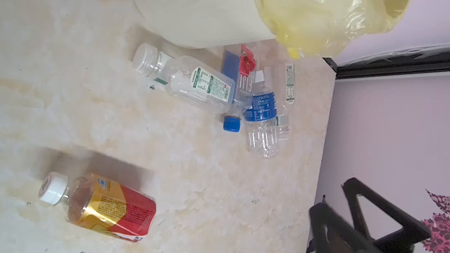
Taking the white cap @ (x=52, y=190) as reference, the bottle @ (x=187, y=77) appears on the right side in the photo.
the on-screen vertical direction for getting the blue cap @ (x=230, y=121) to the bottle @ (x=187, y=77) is up
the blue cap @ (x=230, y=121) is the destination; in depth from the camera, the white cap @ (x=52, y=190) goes farther
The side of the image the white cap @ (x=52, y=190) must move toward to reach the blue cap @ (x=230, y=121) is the right.
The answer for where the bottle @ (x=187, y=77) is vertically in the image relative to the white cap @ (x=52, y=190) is up.
